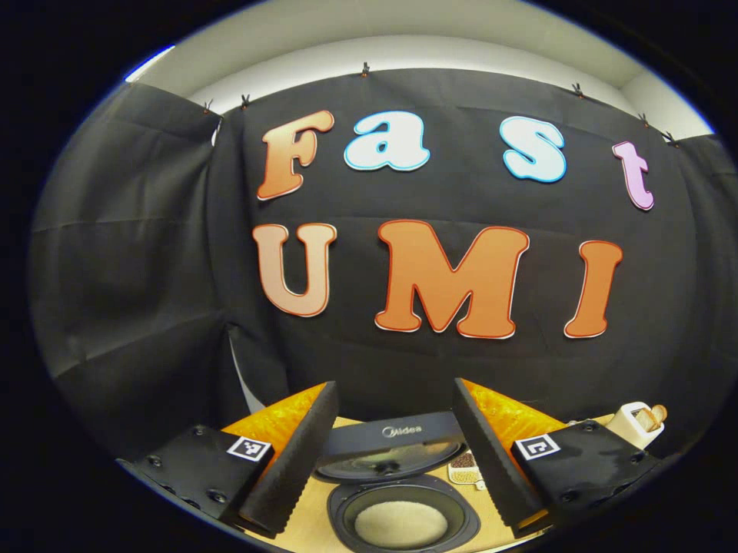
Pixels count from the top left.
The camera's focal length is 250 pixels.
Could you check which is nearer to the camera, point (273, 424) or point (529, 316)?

point (273, 424)

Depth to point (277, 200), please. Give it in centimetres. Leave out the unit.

69.3

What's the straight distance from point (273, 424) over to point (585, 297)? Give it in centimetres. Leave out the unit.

73.6

